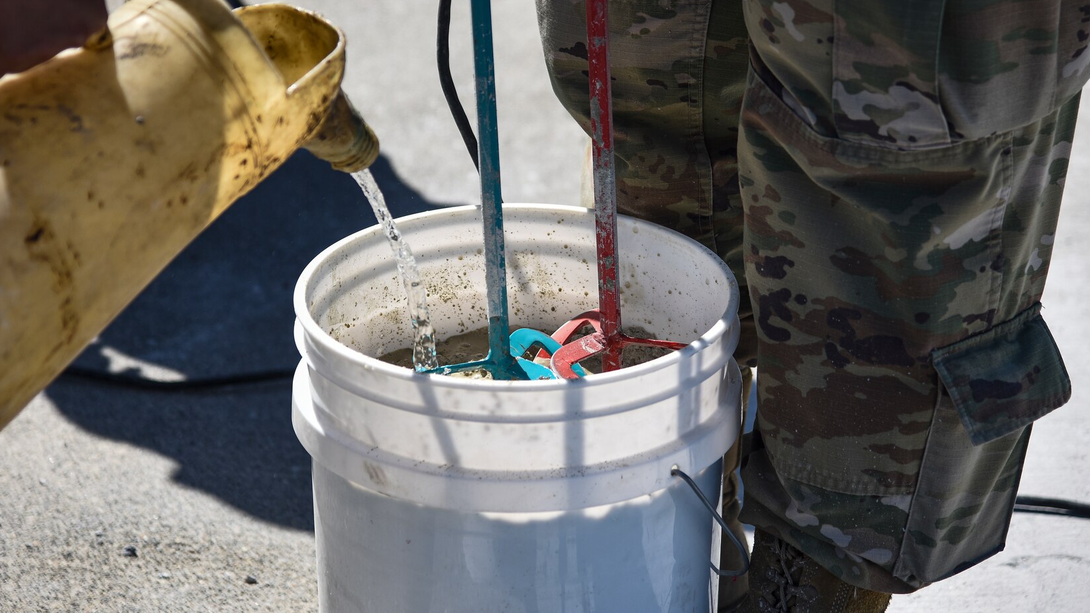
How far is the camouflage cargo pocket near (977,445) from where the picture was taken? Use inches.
53 in.

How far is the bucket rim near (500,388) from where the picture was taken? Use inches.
49 in.

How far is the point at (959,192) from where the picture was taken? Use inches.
51 in.

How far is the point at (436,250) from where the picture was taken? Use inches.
59 in.

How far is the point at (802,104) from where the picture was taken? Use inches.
52 in.

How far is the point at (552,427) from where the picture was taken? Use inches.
49 in.

